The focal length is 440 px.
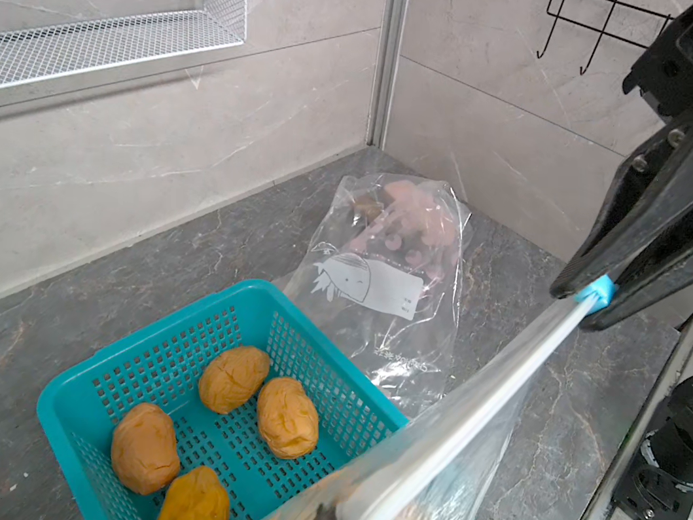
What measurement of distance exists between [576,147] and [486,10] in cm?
28.4

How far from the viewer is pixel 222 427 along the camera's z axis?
1.652ft

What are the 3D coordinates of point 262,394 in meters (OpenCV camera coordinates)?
(-0.095, 0.144, 0.491)

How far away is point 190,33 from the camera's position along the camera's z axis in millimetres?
590

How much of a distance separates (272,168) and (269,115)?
0.103 meters

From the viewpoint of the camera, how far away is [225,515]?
0.400 metres

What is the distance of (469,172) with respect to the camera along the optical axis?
0.963 metres

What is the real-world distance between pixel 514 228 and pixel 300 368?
61.0 cm

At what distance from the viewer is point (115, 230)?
72.4cm

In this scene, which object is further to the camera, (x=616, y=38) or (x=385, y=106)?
(x=385, y=106)

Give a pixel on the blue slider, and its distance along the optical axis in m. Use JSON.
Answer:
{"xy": [597, 291], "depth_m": 0.138}

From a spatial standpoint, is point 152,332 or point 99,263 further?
point 99,263

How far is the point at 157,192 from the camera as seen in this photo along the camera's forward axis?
746mm

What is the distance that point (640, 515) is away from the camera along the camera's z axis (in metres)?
0.476

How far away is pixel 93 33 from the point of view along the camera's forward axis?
543 millimetres

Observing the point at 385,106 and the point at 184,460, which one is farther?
the point at 385,106

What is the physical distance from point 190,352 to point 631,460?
0.548 meters

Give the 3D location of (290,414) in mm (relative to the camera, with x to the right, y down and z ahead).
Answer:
(-61, 158, 469)
